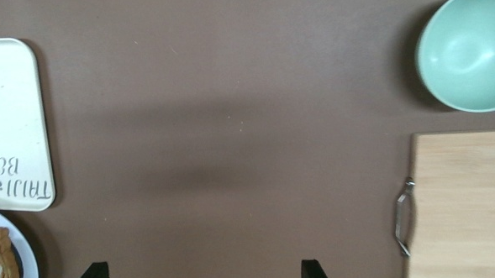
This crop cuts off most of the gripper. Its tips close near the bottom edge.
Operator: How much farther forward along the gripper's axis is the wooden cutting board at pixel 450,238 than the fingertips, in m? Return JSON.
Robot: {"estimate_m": 0.255}
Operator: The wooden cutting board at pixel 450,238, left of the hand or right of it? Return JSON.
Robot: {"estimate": "right"}
